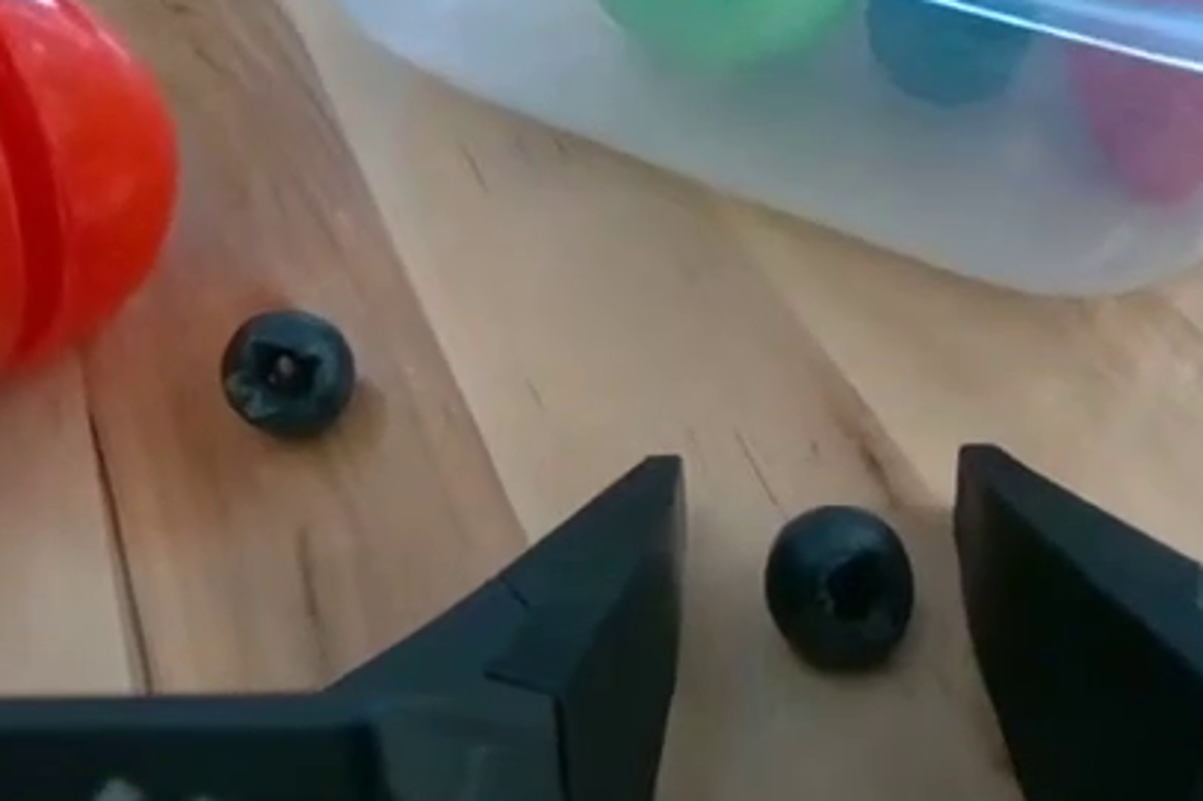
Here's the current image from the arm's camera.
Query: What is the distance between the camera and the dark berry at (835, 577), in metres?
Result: approximately 0.098 metres
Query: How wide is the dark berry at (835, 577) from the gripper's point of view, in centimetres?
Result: approximately 1.5 centimetres
